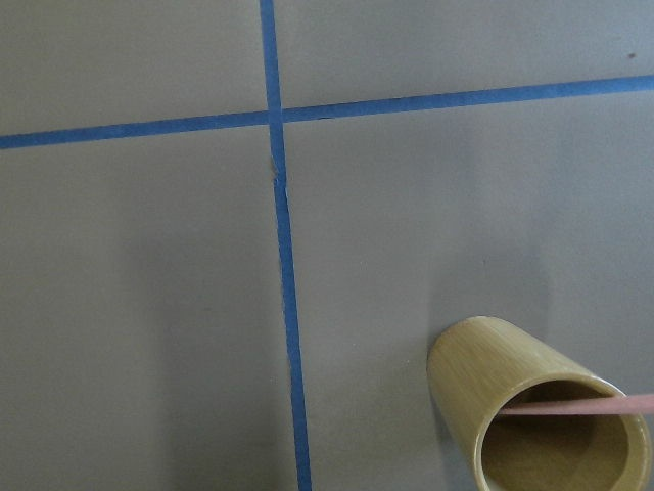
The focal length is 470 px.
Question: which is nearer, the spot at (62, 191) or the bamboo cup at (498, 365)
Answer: The bamboo cup at (498, 365), it seems.

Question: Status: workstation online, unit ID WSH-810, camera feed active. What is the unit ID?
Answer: WSH-810

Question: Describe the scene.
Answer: A grey surface is marked with two crossing strips of blue tape. At the lower right is a light brown, wood-like cylindrical cup with an open end, and a thin pink stick-like object reaches into it from the right edge.

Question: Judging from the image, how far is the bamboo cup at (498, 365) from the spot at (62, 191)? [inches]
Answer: Straight line: 12.8 inches.

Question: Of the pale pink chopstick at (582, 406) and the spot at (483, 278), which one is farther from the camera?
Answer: The spot at (483, 278) is the farther one.

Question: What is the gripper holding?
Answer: No gripper is clearly visible, so I can't tell whether it is holding anything.

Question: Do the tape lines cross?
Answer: Yes, the two lines of tape cross each other.

